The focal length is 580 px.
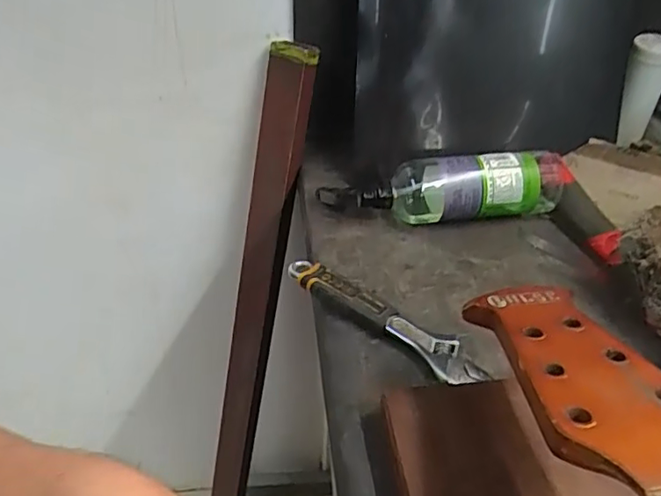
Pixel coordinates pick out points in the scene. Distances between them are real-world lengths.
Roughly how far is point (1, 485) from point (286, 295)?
0.55m

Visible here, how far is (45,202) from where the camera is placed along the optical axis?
31.41 inches

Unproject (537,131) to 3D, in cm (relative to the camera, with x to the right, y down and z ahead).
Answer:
(35.6, -20.0, 99.6)

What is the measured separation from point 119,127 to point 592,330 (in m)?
0.54

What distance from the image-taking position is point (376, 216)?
60.3cm

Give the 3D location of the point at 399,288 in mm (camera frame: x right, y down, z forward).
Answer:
(62, 36, 521)

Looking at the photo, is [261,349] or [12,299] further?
[12,299]

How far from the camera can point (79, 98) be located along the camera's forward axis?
0.61 m

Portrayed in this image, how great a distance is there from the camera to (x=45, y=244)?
34.11 inches

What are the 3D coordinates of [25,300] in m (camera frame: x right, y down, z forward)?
(-0.495, 0.085, 0.939)

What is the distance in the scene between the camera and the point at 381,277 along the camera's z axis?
0.54 metres

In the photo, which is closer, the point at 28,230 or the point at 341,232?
the point at 341,232

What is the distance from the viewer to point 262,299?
78.5 cm

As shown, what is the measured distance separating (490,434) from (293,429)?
33.48 inches

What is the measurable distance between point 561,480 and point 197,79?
1.975ft

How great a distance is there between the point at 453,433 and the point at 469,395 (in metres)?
0.04

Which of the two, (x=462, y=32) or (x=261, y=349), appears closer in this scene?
(x=462, y=32)

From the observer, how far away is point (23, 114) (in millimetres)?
675

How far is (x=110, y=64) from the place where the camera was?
20.93 inches

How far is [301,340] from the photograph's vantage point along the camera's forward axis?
2.653 ft

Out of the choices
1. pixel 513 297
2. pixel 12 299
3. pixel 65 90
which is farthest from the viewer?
pixel 12 299

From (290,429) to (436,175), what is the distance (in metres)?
0.75

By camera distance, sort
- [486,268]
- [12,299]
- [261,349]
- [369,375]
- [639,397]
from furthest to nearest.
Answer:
[12,299], [261,349], [486,268], [369,375], [639,397]
